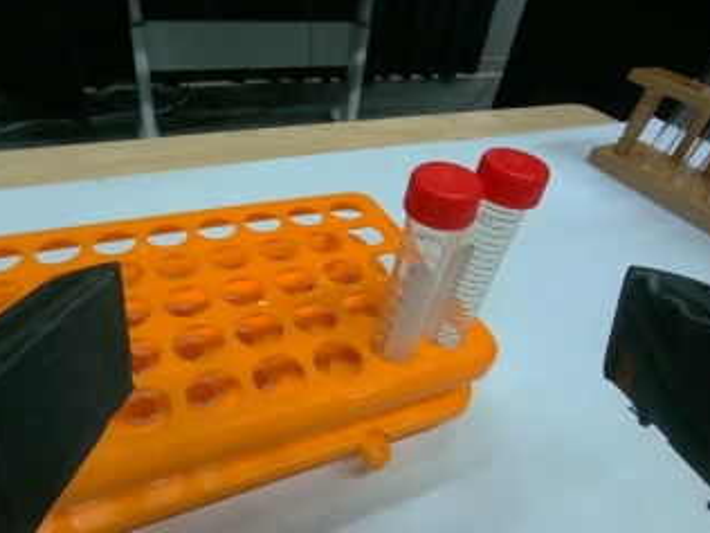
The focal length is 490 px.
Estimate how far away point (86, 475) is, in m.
0.137
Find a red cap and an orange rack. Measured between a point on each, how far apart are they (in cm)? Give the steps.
Red cap: pixel (445, 187), depth ≈ 13.4 cm
Orange rack: pixel (266, 396), depth ≈ 16.1 cm
Difference in the image plane ≈ 8.3 cm
Depth difference = 16.1 - 13.4 = 2.7 cm
Distance = sqrt(difference in the image plane^2 + depth difference^2) = sqrt(8.3^2 + 2.7^2) = 8.7 cm
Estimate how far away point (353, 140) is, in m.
0.479
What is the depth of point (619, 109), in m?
1.139
